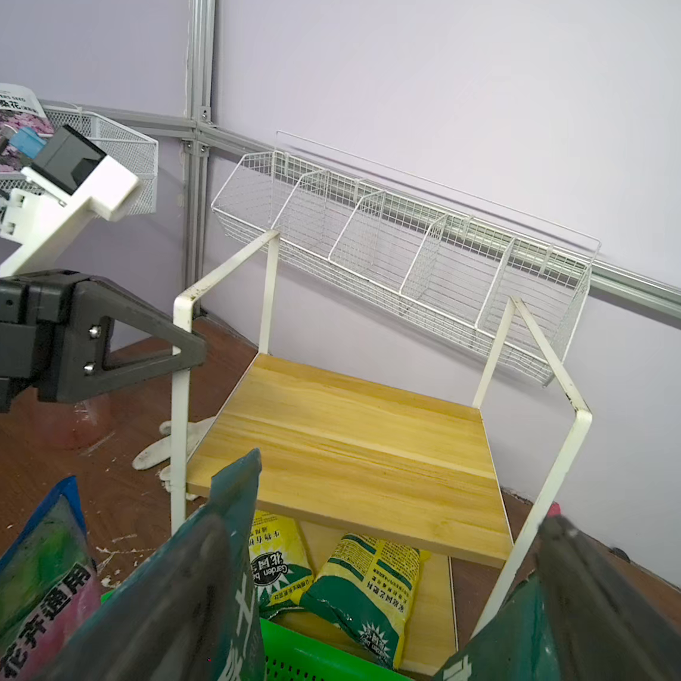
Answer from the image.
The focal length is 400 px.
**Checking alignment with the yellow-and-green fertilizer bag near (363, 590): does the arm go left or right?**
Should be left.

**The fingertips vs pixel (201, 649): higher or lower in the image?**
In the image, the fingertips appear higher than pixel (201, 649).

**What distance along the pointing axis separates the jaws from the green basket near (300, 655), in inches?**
4.6 inches along the approach axis.

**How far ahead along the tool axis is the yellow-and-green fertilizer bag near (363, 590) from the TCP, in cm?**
Estimated 19.8 centimeters.

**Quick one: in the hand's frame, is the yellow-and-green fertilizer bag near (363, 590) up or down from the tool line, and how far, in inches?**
You'd move 13.8 inches down.

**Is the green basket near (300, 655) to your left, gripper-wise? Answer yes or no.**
Yes

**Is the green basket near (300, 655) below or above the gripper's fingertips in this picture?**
In the picture, the green basket near (300, 655) is below the gripper's fingertips.

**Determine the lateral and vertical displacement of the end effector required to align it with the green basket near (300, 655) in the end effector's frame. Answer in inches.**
Go 2.7 inches left and 11.7 inches down.

